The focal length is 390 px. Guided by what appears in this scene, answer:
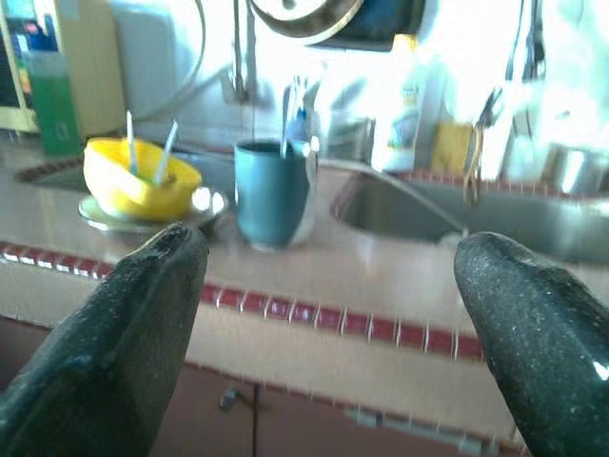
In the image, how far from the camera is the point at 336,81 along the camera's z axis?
0.761 meters

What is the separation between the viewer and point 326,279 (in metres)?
0.325

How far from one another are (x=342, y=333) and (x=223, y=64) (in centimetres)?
70.6

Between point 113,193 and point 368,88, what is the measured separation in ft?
1.830

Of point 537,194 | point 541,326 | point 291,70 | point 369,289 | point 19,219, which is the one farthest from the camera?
point 291,70

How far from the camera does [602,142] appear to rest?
62.4 centimetres

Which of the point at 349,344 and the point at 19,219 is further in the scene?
the point at 19,219

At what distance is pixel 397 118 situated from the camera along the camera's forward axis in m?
0.664

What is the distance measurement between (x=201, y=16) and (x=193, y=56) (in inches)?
3.14

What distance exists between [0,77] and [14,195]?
1.428 ft

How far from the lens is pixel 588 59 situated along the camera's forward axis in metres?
0.540

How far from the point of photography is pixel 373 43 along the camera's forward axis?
0.692 metres

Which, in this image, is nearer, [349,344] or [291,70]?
[349,344]

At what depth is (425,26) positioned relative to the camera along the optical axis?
68.7cm

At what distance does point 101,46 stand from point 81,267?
25.44 inches

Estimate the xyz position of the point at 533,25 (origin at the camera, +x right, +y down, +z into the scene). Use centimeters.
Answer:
(29.0, -25.0, 48.7)

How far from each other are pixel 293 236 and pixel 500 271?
0.951 feet

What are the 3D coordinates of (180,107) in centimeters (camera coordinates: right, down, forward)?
(-28.1, -26.0, 86.6)

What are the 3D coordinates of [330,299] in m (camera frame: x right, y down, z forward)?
(0.020, 0.059, 0.297)

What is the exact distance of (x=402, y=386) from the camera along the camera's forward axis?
0.904 feet

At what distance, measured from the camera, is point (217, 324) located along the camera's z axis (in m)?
0.302

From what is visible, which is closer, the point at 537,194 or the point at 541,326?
the point at 541,326

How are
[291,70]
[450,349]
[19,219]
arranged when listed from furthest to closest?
[291,70], [19,219], [450,349]
